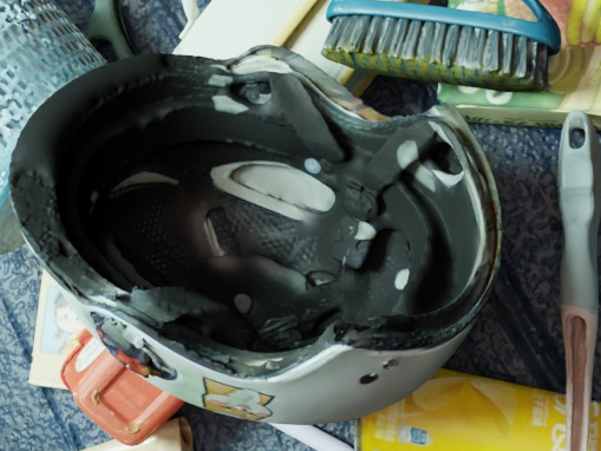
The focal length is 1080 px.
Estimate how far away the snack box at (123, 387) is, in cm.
72.3
